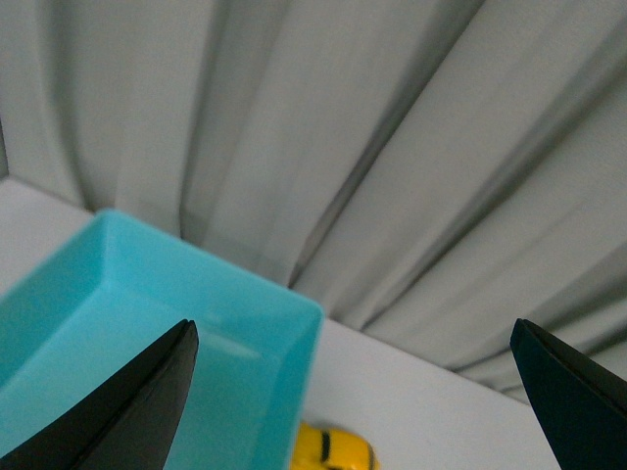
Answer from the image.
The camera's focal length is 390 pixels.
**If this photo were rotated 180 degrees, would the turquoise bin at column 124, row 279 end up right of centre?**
yes

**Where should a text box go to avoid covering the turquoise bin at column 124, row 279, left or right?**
right

